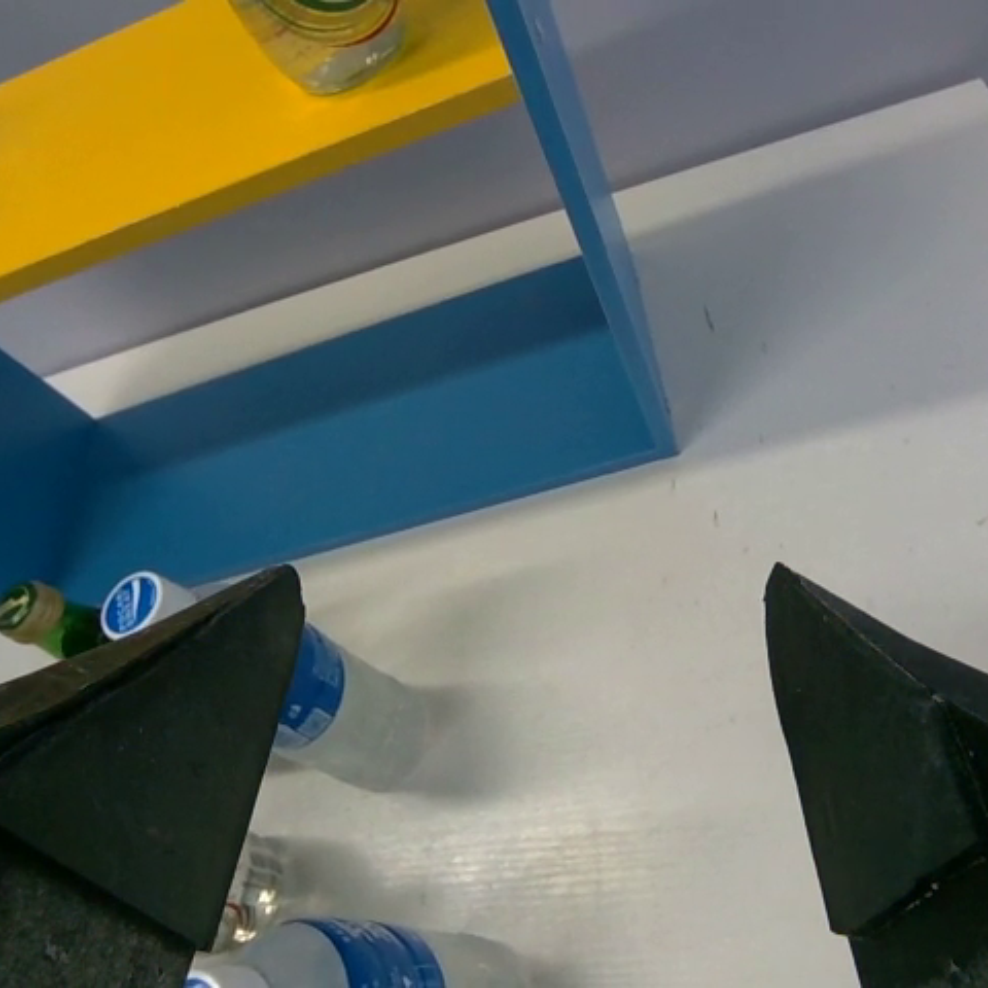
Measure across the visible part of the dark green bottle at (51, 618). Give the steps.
True size ≈ 2.5 cm
Edge pixels: (40, 646), (62, 595)
Size in pixels = sqrt((62 - 40)^2 + (646 - 595)^2) = 56 px
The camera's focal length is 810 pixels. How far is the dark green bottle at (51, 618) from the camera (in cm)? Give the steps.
Distance = focal length * true size / size in pixels = 810 * 2.5 / 56 = 36.2 cm
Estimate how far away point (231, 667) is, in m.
0.119
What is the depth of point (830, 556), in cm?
45.4
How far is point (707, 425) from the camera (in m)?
0.524
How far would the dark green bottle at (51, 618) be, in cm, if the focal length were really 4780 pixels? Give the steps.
Distance = focal length * true size / size in pixels = 4780 * 2.5 / 56 = 213.4 cm
